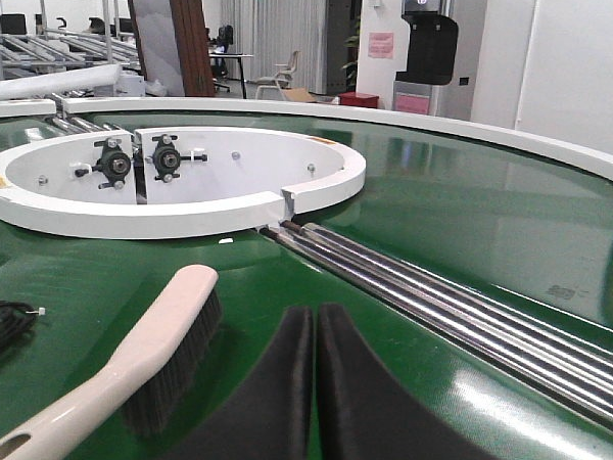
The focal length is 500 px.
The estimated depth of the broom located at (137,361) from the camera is thirty-one centimetres.
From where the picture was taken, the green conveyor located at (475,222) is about seventy-five centimetres away.
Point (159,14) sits two hundred two centimetres from the camera.
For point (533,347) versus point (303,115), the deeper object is point (303,115).
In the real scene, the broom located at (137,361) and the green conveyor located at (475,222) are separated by fifty-seven centimetres, point to point.
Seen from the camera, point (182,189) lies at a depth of one hundred sixteen centimetres.
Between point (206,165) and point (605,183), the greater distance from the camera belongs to point (206,165).
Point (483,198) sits eighty-six centimetres from the camera.
